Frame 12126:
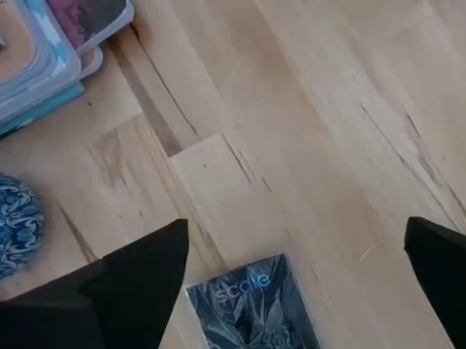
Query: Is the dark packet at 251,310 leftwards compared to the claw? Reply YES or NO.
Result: YES.
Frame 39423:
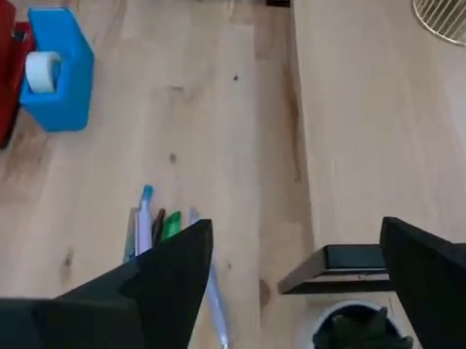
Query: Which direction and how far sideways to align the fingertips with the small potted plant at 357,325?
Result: Just about 0.053 m to the right.
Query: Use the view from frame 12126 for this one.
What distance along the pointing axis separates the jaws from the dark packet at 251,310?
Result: 0.039 m ahead.
